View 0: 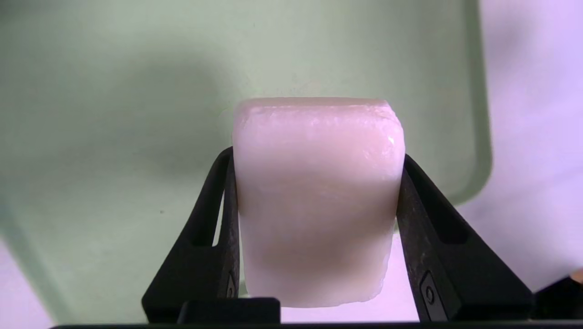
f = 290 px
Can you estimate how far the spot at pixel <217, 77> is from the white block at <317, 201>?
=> 140 millimeters.
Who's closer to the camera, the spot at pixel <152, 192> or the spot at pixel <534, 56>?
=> The spot at pixel <152, 192>.
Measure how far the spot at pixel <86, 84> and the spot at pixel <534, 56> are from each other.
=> 393 millimeters.
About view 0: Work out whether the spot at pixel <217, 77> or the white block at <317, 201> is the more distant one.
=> The spot at pixel <217, 77>.
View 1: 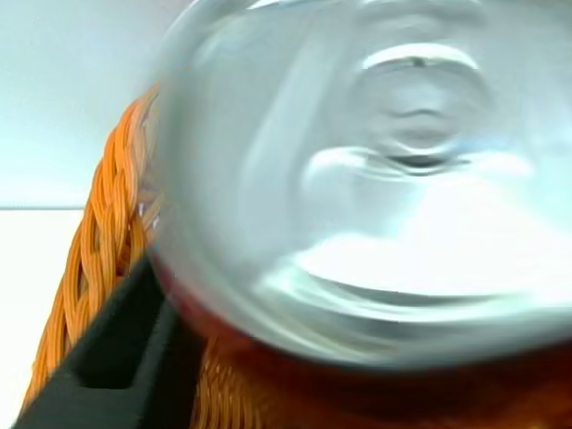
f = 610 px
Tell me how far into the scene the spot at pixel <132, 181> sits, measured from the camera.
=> 158 millimeters.
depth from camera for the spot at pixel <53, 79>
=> 199 millimeters.
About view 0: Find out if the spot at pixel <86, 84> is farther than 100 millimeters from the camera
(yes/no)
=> Yes.
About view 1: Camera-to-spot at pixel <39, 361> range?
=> 135 millimeters.
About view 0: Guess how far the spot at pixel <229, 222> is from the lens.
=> 95 millimeters.
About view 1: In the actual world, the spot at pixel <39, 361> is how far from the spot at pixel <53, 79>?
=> 101 millimeters.
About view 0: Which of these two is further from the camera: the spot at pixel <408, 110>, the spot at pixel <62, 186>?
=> The spot at pixel <408, 110>.
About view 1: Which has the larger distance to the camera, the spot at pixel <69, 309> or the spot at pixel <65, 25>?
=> The spot at pixel <65, 25>.
